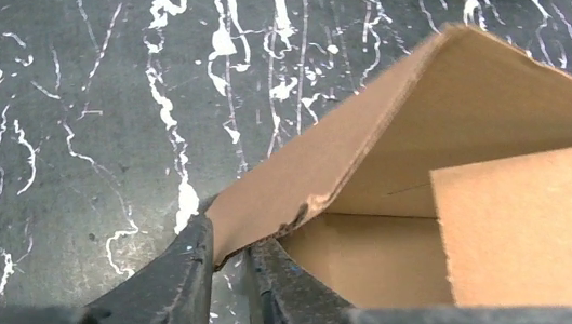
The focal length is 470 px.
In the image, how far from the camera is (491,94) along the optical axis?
124mm

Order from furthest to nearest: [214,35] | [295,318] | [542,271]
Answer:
1. [214,35]
2. [542,271]
3. [295,318]

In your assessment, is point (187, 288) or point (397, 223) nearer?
point (187, 288)

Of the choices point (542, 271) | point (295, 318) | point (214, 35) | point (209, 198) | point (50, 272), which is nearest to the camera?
point (295, 318)

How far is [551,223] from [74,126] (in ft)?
0.719

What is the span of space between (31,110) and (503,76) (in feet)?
0.728

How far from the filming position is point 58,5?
261mm

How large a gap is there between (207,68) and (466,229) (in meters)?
0.196

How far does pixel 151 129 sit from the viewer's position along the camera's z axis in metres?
0.261

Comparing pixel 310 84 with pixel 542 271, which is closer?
pixel 542 271

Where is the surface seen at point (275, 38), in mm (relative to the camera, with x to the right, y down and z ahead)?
(-8, -82, 315)

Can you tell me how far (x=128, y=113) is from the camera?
258 millimetres

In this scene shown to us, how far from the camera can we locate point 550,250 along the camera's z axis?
0.419ft

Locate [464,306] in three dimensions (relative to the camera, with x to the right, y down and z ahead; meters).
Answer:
(0.049, 0.040, 0.134)

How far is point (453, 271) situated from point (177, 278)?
3.16 inches

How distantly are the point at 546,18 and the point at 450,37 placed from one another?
0.399 metres

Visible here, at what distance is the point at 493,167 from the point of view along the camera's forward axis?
5.53 inches

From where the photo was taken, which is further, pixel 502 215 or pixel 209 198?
pixel 209 198

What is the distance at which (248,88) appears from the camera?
0.294m

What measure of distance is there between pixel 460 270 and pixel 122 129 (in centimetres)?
19.0

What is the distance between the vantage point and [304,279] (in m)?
0.096

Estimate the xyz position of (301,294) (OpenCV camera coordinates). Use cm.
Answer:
(0.3, 2.5, 8.7)

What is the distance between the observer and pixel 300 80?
31.2 cm
